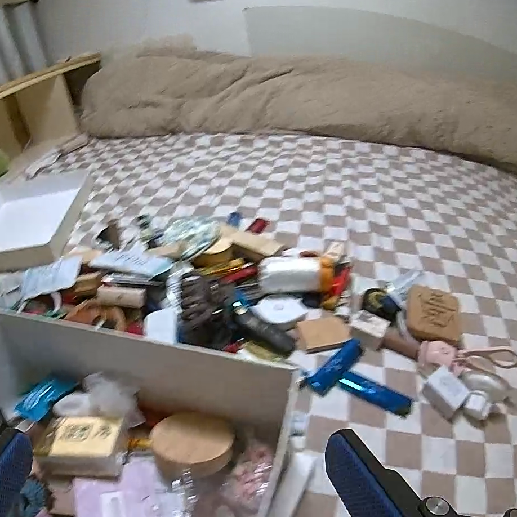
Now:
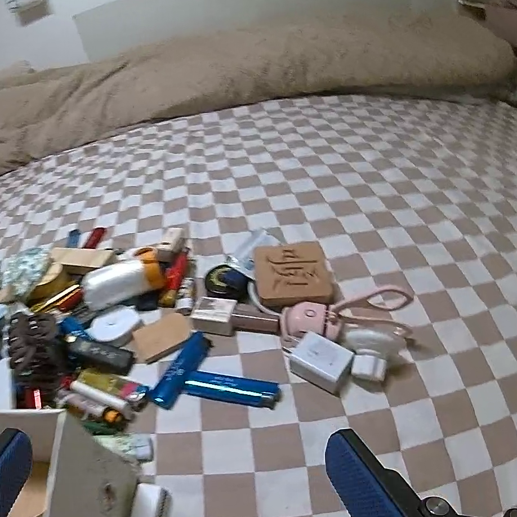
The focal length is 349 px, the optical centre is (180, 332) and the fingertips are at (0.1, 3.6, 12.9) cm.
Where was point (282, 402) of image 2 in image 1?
[411, 415]
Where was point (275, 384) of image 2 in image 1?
[409, 400]
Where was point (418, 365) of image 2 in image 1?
[508, 417]
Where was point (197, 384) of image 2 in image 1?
[347, 382]
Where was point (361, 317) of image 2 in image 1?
[478, 366]
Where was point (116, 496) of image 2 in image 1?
[286, 456]
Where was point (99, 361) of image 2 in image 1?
[264, 338]
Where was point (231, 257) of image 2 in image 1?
[388, 285]
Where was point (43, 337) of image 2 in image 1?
[223, 301]
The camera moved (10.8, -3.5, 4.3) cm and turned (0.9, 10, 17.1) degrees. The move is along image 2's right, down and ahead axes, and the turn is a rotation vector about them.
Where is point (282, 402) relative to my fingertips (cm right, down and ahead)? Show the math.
In image 1: (411, 415)
Lens distortion: too large to triangulate
Estimated depth ≈ 27.9 cm
Right of the camera ≈ 8.5 cm
Down from the camera ≈ 5.8 cm
From the fingertips = (right, down, depth) - fingertips = (8.5, 5.8, 27.9) - (0.1, 3.6, 12.9) = (8.4, 2.2, 15.0) cm
If I closed now, would that point be between the fingertips? no
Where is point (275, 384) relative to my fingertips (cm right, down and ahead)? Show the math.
In image 1: (409, 400)
Lens distortion: too large to triangulate
Estimated depth ≈ 28.2 cm
Right of the camera ≈ 7.9 cm
Down from the camera ≈ 4.4 cm
From the fingertips = (right, down, depth) - fingertips = (7.9, 4.4, 28.2) - (0.1, 3.6, 12.9) = (7.8, 0.8, 15.3) cm
If I closed now, would that point be between the fingertips? no
